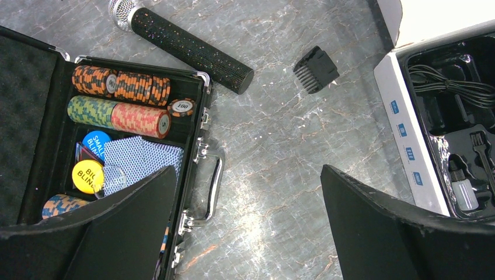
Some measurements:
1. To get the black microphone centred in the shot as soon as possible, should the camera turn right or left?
Left
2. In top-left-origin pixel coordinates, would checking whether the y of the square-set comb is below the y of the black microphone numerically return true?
No
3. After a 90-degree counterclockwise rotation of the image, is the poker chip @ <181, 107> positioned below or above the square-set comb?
Below
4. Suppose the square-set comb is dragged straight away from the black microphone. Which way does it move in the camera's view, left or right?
Right
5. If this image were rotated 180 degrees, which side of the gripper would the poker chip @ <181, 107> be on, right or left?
Right
